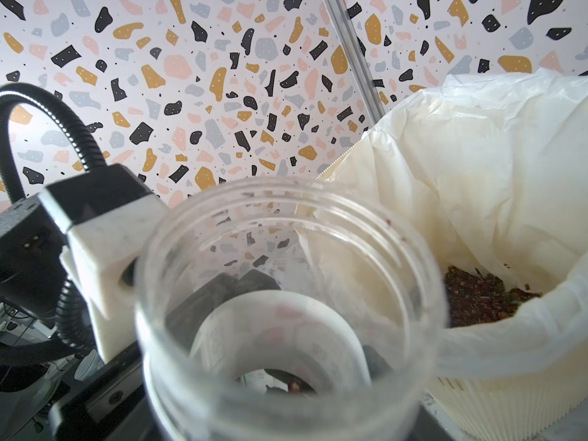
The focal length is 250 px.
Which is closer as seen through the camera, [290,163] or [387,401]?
[387,401]

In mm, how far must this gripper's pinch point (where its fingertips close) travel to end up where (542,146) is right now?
295

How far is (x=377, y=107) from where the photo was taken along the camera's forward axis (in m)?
0.788

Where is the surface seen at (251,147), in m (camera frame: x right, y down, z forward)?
(-0.126, -0.197, 0.712)

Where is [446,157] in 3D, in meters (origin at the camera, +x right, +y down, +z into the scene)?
(0.195, -0.075, 0.331)

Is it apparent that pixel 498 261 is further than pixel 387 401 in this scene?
Yes

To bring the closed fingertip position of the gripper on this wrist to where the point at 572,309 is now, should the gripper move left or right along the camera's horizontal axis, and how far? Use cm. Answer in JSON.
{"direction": "right", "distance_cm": 13.1}

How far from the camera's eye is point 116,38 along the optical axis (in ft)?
1.725

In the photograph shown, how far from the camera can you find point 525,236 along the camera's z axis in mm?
322

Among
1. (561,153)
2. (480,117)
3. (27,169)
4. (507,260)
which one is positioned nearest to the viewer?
(561,153)

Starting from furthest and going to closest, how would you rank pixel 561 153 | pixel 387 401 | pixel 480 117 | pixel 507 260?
pixel 507 260 > pixel 480 117 > pixel 561 153 > pixel 387 401

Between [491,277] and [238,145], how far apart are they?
0.617m

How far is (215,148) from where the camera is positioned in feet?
2.212

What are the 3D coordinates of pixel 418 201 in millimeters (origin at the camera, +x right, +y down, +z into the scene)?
(175, -25, 362)

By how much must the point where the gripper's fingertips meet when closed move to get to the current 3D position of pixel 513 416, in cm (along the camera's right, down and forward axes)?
(20.7, 11.8, 14.7)

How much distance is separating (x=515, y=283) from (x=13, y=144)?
97.9cm

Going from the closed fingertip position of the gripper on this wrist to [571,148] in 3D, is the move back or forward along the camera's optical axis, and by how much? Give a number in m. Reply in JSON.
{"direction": "forward", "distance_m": 0.129}

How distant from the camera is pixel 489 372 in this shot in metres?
0.129

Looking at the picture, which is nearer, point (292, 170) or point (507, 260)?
point (507, 260)

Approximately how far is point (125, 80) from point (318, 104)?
50.6cm

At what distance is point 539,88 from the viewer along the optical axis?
0.730 ft

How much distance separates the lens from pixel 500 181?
300 millimetres

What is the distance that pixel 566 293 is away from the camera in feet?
0.404

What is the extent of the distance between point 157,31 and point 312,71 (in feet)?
1.315

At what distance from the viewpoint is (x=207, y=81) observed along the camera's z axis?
618 millimetres

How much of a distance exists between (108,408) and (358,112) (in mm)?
847

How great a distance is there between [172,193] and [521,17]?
780 millimetres
